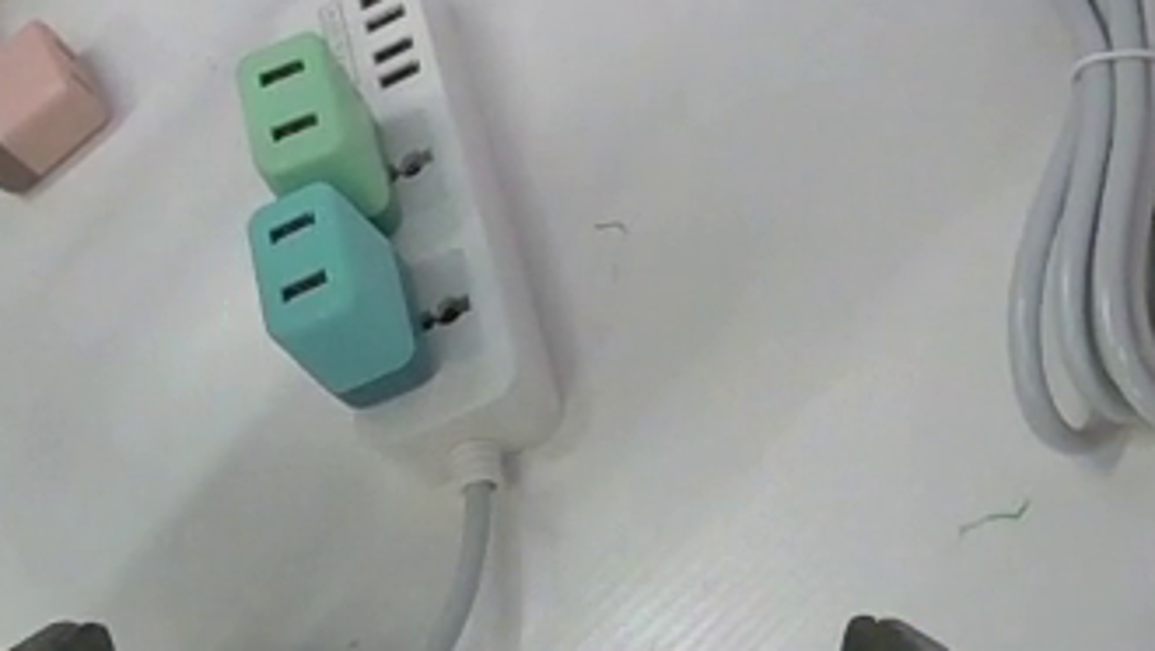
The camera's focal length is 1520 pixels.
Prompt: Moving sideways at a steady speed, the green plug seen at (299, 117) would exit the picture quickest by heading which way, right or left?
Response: left

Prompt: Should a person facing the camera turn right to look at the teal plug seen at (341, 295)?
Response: yes

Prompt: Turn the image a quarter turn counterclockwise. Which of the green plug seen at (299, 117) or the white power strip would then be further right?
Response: the white power strip

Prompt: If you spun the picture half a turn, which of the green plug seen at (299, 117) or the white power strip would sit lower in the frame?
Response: the green plug

